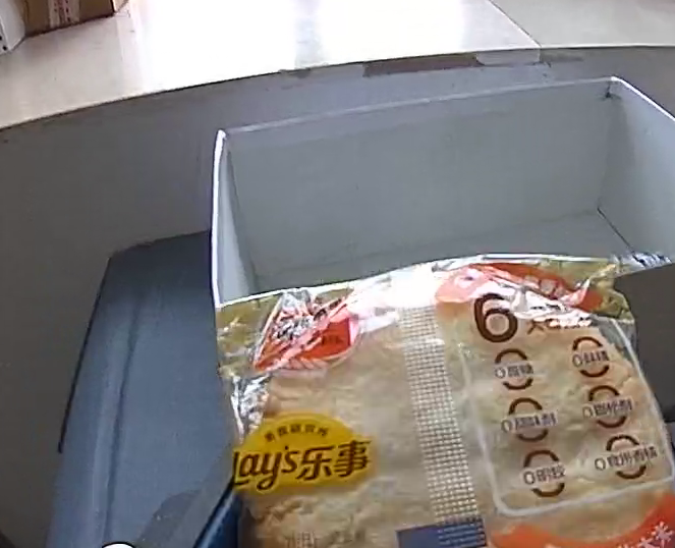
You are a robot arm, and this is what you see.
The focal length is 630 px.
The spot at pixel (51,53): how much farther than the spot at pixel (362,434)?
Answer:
508mm
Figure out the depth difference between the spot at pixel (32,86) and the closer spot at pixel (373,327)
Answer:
413mm
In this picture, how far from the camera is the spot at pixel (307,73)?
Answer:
456mm
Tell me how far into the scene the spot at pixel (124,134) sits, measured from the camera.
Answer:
470mm
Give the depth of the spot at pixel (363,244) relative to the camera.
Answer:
462mm
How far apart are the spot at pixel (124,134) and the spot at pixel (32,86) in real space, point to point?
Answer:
150mm
